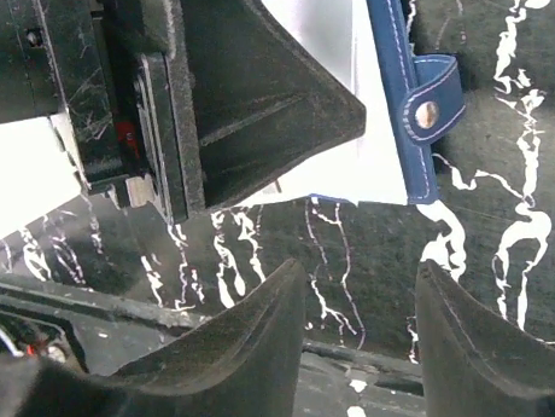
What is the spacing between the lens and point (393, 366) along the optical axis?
0.313m

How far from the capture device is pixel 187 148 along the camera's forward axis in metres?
0.140

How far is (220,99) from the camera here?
15.9 centimetres

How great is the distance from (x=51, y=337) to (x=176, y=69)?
1.487 feet

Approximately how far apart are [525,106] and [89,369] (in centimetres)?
47.0

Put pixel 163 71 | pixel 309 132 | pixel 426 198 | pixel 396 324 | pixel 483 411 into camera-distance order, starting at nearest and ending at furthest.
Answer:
pixel 483 411
pixel 163 71
pixel 309 132
pixel 426 198
pixel 396 324

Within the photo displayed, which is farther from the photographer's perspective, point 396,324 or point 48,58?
point 396,324

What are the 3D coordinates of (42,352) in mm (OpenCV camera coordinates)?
(-216, 135, 534)

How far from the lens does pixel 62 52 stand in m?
0.130

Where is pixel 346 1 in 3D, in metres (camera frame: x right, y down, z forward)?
(0.029, -0.086, 0.215)

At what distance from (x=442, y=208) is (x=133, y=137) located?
147mm

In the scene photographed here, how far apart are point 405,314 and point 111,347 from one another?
29.9 centimetres

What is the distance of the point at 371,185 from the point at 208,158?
0.108 meters

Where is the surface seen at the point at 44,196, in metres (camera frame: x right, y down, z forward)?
(-0.145, -0.008, 0.358)

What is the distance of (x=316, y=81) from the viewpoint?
0.566 ft

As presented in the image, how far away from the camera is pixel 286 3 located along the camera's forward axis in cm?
23.2

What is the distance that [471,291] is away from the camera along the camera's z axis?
0.833ft

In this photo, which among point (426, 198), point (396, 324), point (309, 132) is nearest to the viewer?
point (309, 132)

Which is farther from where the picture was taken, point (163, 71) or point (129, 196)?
point (129, 196)

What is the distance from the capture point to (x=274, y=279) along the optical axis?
12.7 centimetres

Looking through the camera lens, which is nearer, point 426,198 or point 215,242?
point 426,198

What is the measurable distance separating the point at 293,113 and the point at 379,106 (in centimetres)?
6.6

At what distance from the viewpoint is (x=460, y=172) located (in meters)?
0.226
